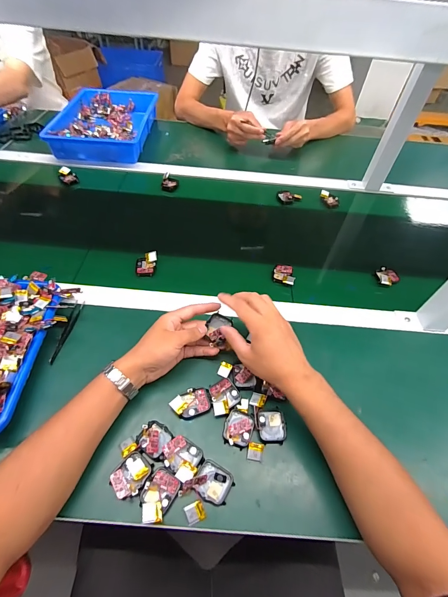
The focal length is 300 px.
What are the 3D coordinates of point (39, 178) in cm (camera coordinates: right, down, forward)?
(-74.6, -48.4, 120.4)

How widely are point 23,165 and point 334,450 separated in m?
1.094

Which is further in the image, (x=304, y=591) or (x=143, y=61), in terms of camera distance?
(x=143, y=61)

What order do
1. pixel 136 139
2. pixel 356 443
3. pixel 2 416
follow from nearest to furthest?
pixel 356 443
pixel 2 416
pixel 136 139

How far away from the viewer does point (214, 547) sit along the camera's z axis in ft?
1.951

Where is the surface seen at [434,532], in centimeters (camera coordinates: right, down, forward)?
(20.3, 22.5, 28.7)

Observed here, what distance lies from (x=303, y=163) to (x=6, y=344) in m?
1.036

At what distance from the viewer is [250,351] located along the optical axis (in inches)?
15.05

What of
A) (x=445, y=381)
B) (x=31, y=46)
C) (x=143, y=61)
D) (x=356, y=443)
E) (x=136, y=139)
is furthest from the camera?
(x=143, y=61)

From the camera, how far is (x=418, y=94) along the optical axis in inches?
23.85

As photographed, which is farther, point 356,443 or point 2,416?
point 2,416

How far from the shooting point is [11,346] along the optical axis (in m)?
0.411

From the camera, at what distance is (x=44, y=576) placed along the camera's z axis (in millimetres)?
824

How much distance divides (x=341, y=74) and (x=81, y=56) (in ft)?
6.523

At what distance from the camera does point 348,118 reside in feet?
3.082

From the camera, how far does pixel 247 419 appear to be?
0.405 m

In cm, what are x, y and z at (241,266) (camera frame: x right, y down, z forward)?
(3.5, -6.3, 59.2)

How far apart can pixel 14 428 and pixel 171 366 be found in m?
0.223

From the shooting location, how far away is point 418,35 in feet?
0.839

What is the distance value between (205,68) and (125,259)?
0.733 metres

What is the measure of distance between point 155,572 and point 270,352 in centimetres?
45.6

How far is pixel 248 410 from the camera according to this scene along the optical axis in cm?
42.2

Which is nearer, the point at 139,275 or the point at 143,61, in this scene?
the point at 139,275
